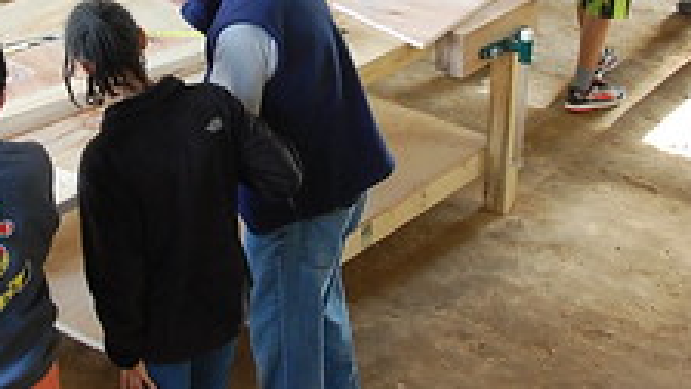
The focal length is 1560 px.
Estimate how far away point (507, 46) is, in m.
5.320
